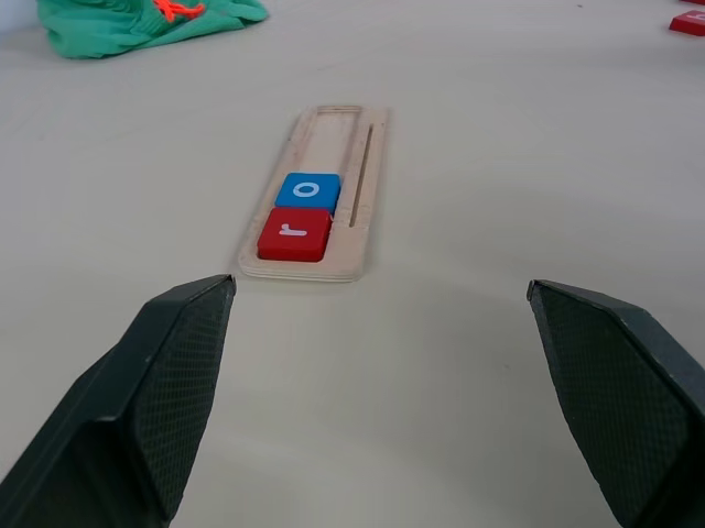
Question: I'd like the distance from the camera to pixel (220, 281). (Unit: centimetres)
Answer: roughly 9.5cm

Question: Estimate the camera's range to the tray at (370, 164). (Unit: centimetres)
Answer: roughly 27.9cm

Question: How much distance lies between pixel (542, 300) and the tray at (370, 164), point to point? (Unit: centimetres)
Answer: roughly 19.8cm

